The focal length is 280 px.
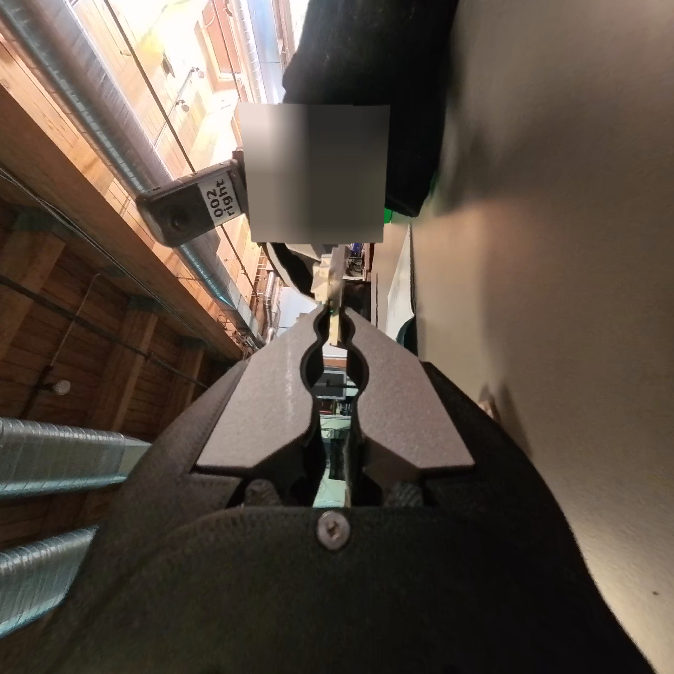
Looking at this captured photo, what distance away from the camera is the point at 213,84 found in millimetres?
4969

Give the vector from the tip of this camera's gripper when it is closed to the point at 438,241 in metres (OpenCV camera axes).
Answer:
(0.082, -0.062, 0.077)

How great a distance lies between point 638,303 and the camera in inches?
2.68

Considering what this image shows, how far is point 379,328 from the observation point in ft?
2.022

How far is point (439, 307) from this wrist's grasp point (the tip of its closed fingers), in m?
0.102

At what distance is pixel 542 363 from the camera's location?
100 mm

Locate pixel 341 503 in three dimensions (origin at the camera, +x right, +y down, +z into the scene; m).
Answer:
(0.077, 2.918, 4.943)

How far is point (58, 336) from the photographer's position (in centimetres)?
255.3

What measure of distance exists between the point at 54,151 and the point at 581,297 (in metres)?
2.962

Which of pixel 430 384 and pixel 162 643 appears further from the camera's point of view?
pixel 430 384

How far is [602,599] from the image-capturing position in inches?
1.80

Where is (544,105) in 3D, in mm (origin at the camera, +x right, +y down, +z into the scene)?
(78, -87, 106)

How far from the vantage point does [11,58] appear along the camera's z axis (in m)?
2.102

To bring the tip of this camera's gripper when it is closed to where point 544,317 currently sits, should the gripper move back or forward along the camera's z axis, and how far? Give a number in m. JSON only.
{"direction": "back", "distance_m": 0.052}

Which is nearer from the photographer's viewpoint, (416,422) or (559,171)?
(416,422)

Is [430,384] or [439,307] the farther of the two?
[439,307]

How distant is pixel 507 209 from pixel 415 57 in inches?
6.87

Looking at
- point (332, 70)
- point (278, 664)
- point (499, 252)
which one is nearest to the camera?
point (278, 664)

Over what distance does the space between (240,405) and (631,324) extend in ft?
0.335

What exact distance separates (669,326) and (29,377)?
349.0 cm

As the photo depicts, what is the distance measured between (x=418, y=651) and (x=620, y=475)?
0.068 m

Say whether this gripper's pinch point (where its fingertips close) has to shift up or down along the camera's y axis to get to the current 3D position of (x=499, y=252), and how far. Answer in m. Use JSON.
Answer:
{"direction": "up", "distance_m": 0.025}

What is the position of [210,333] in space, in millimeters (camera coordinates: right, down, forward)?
(-1895, -55, 4234)

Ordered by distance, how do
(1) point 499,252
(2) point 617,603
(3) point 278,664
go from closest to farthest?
1. (3) point 278,664
2. (2) point 617,603
3. (1) point 499,252

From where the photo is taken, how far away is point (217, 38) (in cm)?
473.4

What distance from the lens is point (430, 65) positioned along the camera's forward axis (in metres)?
0.223

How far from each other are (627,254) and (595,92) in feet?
0.174
